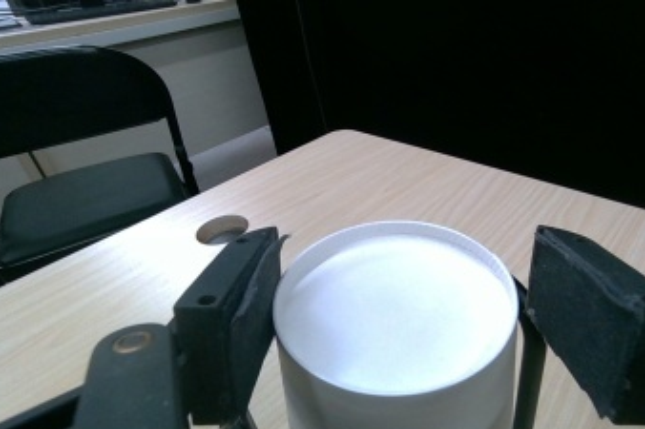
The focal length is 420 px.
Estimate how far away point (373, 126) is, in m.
1.375
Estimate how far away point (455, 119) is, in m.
1.164
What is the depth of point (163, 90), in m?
0.807
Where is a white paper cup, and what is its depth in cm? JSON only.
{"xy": [395, 306], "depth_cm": 9.0}
